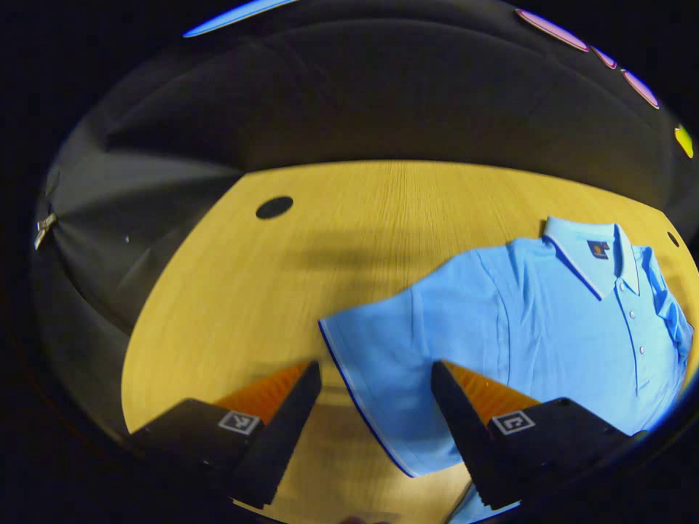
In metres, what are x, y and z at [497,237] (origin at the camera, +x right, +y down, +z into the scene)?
(0.147, -0.029, 0.202)

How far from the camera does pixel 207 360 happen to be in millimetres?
156

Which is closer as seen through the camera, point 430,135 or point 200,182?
point 430,135

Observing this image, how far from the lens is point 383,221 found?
0.789 feet

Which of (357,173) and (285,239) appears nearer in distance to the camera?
(285,239)

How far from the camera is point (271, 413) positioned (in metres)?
0.079

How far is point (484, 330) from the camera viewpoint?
0.141m

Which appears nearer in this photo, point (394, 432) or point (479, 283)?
point (394, 432)

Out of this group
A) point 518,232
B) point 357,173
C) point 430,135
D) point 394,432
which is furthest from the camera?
point 357,173

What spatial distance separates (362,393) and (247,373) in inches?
3.50

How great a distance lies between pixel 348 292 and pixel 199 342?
14.7cm

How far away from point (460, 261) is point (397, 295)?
6.6 centimetres

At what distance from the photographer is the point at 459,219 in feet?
0.742

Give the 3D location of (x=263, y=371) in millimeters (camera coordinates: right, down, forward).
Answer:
(-67, 90, 148)

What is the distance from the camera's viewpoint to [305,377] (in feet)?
0.397

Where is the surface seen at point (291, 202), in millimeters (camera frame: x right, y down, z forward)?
(-78, -87, 295)

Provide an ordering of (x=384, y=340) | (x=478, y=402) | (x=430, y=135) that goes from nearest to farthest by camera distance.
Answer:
(x=478, y=402) → (x=384, y=340) → (x=430, y=135)

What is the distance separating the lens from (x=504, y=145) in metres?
0.248

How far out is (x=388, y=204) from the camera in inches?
10.25

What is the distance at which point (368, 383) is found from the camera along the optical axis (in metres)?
0.133

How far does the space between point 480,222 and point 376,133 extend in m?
0.199

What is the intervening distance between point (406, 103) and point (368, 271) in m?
0.237

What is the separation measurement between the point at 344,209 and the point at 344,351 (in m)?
0.179
